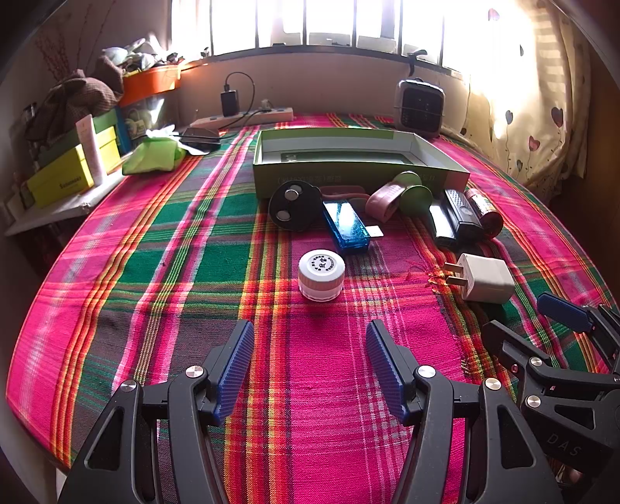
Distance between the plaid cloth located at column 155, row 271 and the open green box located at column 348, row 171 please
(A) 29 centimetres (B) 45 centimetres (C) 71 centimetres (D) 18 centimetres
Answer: (D)
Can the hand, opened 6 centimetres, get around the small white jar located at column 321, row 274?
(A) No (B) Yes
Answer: (B)
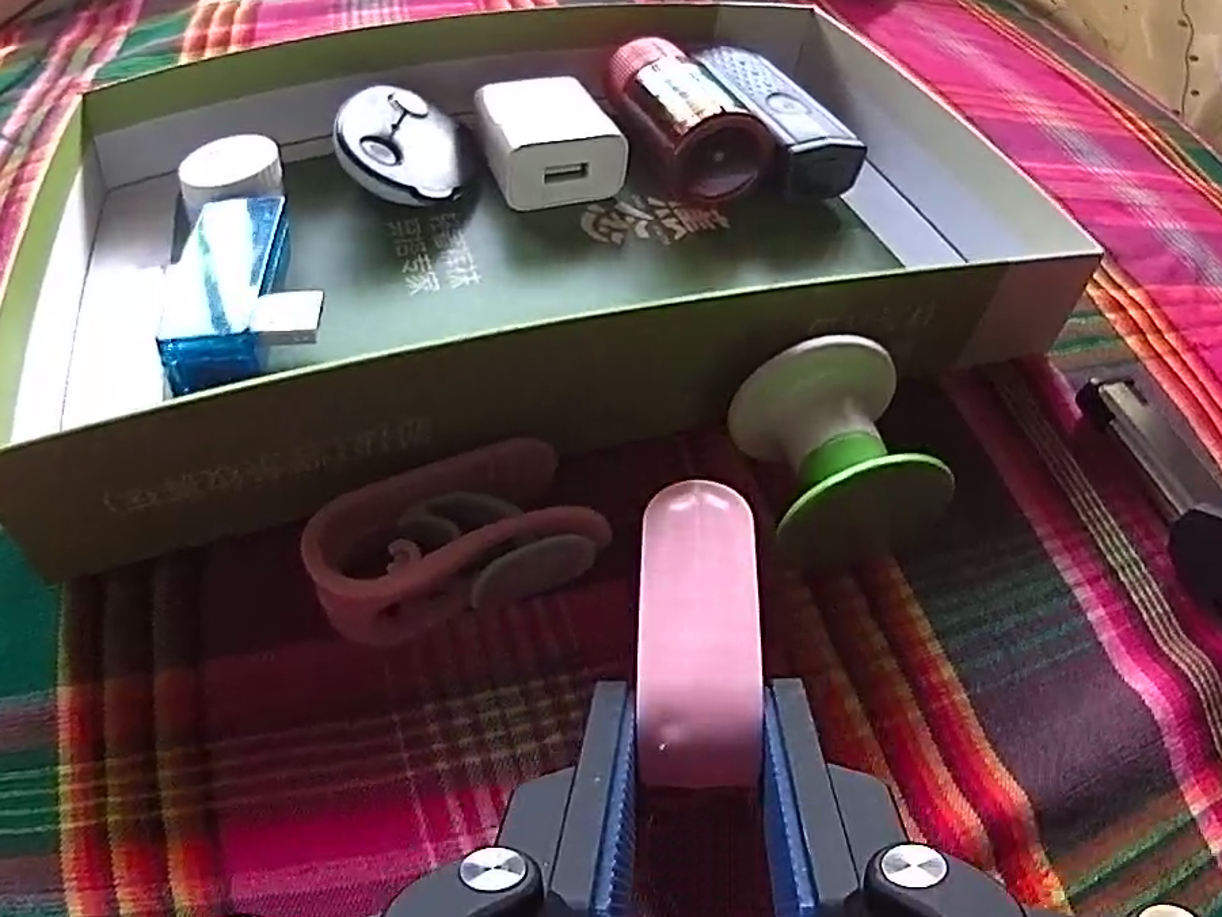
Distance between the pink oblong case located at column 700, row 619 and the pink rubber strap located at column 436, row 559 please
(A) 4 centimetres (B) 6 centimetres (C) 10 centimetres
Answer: (A)
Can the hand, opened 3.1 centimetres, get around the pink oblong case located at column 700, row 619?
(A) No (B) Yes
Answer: (B)
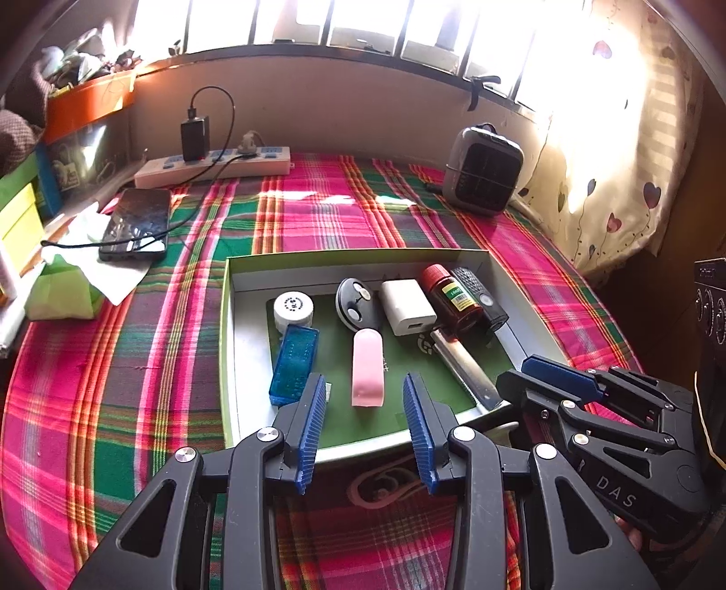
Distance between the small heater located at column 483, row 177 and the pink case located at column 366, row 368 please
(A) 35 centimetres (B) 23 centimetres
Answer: (A)
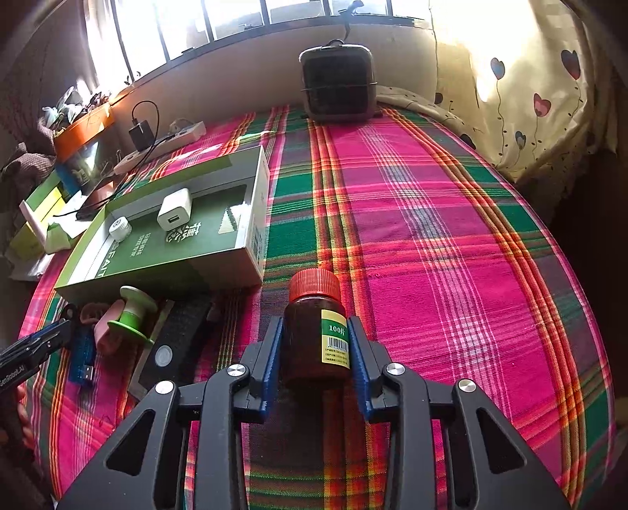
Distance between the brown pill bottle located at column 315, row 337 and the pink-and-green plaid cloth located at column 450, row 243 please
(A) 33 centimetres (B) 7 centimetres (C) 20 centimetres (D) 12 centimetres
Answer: (D)
